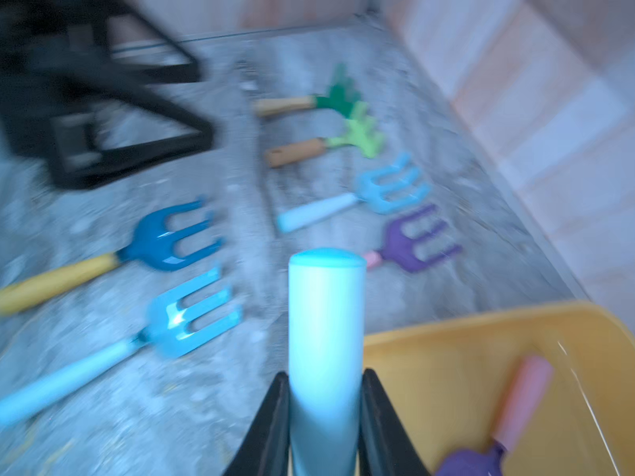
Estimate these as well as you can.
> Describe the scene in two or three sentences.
Several small, colorful hand rakes lie on a mottled gray surface, in blue, light blue, purple and green. A yellow bin at the lower right holds a tool with a pink handle and a purple end. A dark gripper at the bottom grips a light blue handle, and another dark gripper-like shape is at the upper left.
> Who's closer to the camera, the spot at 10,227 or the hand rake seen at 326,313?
Of the spot at 10,227 and the hand rake seen at 326,313, the one in front from the camera's view is the hand rake seen at 326,313.
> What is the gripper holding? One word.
Handle
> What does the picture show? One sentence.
A gripper holds a light blue handle near a yellow bin, with colorful hand rakes spread on a gray surface.
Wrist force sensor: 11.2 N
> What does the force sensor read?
11.2 N
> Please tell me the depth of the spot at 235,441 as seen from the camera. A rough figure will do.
The camera sees the spot at 235,441 at a depth of 26 cm.
